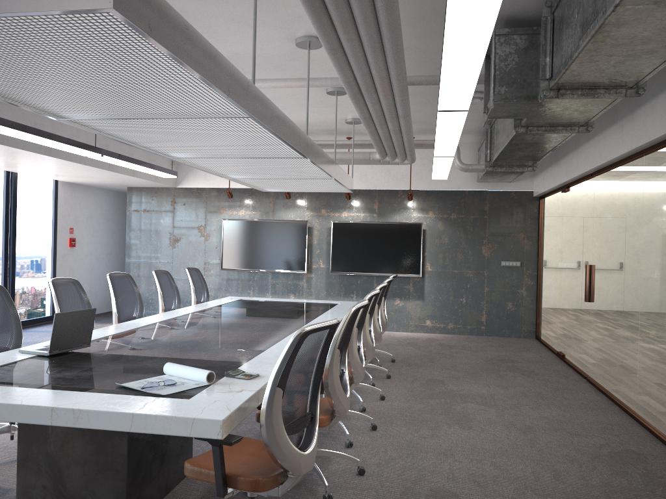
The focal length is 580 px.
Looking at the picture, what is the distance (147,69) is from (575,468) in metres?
3.72

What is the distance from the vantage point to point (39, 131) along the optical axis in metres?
5.46

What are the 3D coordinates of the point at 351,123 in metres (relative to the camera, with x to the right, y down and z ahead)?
(0.27, -1.85, 8.46)

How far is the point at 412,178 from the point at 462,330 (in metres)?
2.82

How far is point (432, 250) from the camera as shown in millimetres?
10169

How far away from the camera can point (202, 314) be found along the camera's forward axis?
6.07 metres

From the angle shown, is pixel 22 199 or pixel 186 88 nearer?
pixel 186 88

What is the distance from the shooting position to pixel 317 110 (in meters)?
7.85

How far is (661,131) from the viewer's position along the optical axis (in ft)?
14.8

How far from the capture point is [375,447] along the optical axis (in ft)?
14.2

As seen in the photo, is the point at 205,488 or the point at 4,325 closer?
the point at 205,488

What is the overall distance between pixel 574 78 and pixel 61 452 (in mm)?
3852

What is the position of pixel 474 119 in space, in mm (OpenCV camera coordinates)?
(1999, -1843, 8152)

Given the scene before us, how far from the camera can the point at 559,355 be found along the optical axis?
8.15 m

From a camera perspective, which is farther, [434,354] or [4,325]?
[434,354]

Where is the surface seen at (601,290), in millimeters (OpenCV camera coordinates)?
(2962, 455, 6352)

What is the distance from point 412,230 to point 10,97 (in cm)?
754

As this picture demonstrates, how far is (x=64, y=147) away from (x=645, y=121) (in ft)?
18.0

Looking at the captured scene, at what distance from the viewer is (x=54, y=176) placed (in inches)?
376

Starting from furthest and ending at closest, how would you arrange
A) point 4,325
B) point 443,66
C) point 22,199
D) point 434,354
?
point 22,199 → point 434,354 → point 4,325 → point 443,66

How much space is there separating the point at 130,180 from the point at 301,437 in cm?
804

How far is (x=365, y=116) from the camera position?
5.75 metres

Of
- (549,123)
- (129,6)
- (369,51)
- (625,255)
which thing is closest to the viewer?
(129,6)
